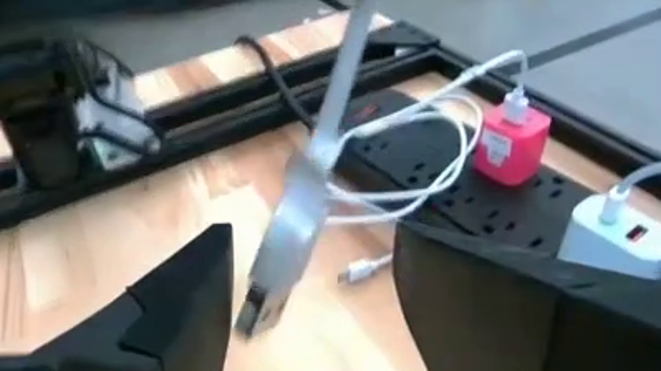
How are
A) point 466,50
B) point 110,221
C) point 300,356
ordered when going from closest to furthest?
point 300,356, point 110,221, point 466,50

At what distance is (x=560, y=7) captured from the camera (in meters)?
2.411

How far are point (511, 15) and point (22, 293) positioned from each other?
2408mm

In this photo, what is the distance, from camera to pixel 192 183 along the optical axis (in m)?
0.427

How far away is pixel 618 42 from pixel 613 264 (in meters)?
2.185

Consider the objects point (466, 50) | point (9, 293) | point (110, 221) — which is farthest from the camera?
point (466, 50)

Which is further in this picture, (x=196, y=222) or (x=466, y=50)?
(x=466, y=50)

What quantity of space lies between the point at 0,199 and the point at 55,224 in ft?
0.157

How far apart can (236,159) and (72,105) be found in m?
0.138

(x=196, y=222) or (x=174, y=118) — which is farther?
(x=174, y=118)

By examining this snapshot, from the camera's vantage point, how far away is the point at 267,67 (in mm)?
520

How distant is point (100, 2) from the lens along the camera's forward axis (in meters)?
0.095

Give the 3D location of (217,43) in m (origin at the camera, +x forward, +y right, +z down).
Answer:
(2.242, -0.488, -0.610)

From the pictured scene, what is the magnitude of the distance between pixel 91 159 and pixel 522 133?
1.042 feet

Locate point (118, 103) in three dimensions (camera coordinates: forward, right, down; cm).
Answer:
(44.5, -18.5, -7.1)

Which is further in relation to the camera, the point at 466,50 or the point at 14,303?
the point at 466,50

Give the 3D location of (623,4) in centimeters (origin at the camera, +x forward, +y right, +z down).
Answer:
(239.6, 123.2, -77.4)

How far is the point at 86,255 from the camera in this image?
0.370 metres

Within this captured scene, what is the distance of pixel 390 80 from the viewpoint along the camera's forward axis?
0.510 m

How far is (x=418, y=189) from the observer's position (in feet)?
1.171

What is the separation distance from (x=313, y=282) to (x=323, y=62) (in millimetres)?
259

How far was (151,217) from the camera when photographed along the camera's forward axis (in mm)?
398

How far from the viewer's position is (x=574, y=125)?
42.5 cm
